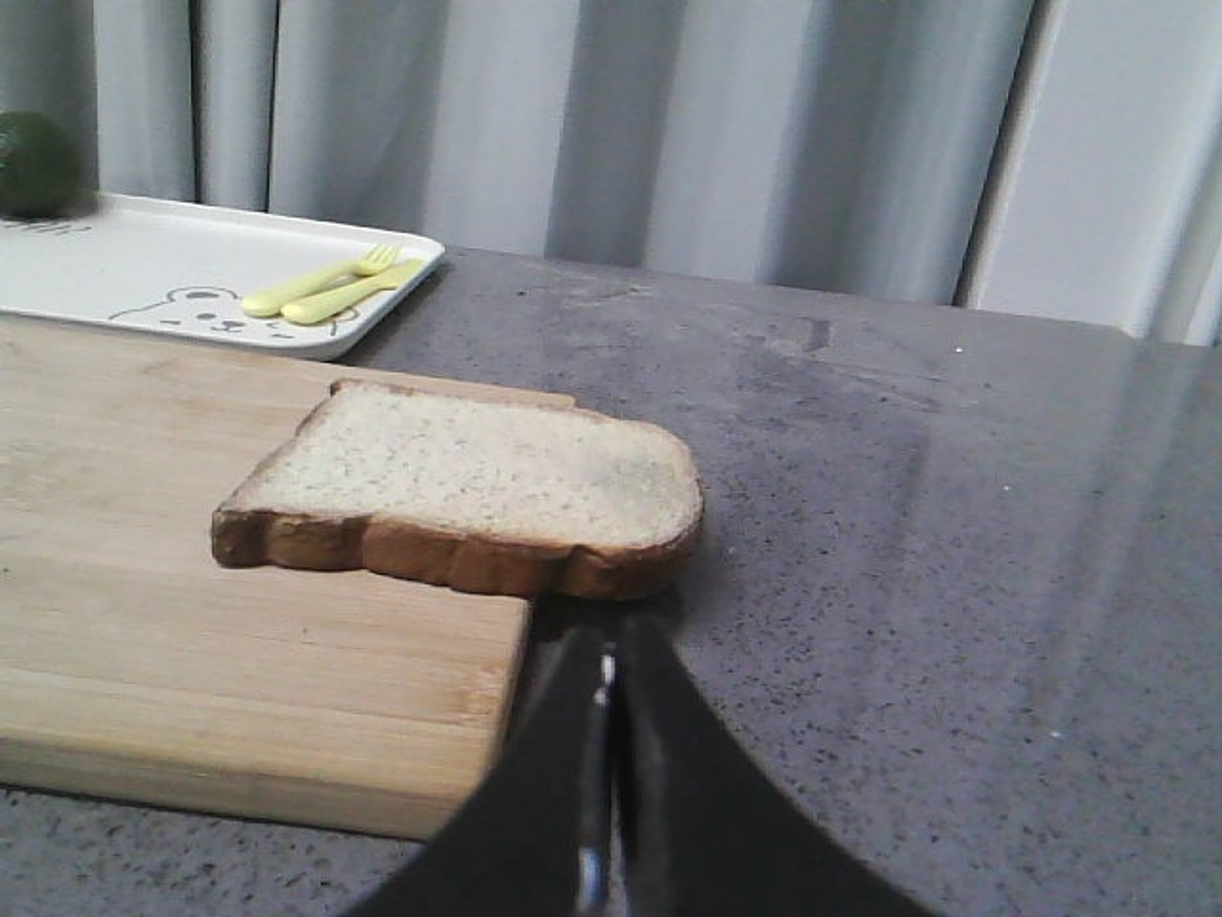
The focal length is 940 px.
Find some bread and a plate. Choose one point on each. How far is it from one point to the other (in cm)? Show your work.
Bread: pixel (468, 495), depth ≈ 28.6 cm
Plate: pixel (142, 262), depth ≈ 57.9 cm
Gap in the image plane ≈ 27.1 cm
Depth gap = 57.9 - 28.6 = 29.3 cm
Distance = √(gap in the image plane² + depth gap²) = √(27.1² + 29.3²) = 39.9 cm
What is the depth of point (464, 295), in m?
0.610
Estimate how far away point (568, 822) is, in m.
0.072
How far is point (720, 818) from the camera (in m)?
0.072
